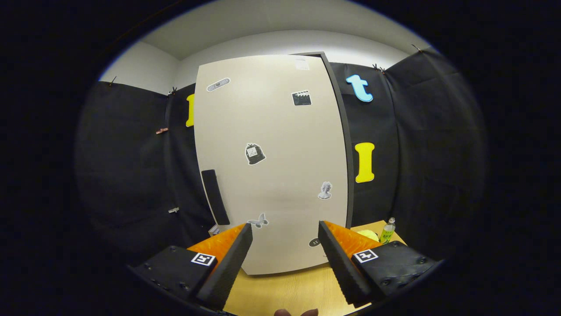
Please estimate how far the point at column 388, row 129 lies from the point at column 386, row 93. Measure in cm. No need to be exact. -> 40 centimetres
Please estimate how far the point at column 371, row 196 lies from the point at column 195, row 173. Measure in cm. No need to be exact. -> 139 centimetres
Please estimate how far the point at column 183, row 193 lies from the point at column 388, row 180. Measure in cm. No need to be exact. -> 164 centimetres
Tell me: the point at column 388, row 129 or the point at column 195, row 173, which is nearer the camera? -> the point at column 195, row 173
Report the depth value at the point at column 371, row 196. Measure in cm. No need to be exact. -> 106 centimetres
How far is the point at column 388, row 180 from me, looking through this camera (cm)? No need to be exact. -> 102 centimetres
